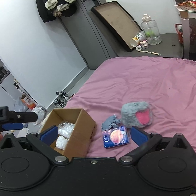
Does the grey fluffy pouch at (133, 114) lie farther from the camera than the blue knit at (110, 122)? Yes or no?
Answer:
No
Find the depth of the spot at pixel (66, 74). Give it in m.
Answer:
Roughly 1.526 metres
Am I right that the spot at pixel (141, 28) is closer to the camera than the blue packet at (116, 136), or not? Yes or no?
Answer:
No
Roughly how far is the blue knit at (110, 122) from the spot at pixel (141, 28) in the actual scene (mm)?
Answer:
Roughly 926 millimetres
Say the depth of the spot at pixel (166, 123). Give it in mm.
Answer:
Roughly 259 millimetres
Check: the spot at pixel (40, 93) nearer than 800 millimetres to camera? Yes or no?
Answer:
No
